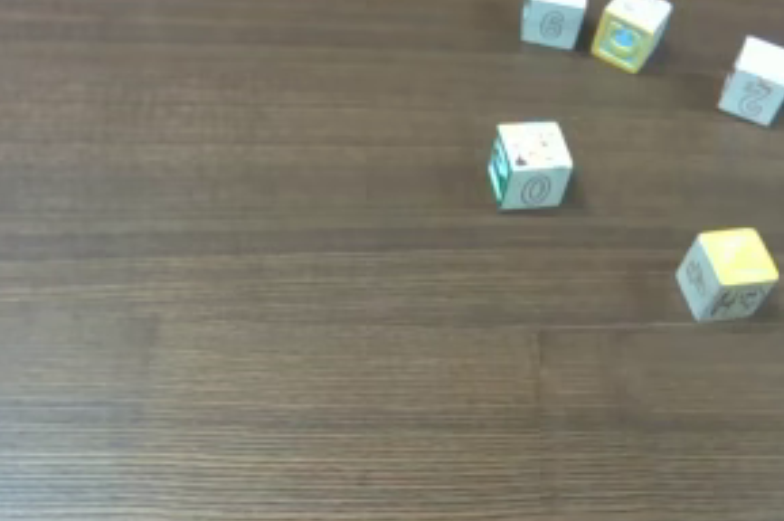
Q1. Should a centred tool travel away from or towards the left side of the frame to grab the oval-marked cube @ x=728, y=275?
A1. away from

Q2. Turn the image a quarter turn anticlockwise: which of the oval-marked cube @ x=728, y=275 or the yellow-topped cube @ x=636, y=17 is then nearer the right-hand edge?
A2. the oval-marked cube

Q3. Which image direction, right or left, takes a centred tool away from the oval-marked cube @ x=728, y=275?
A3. left

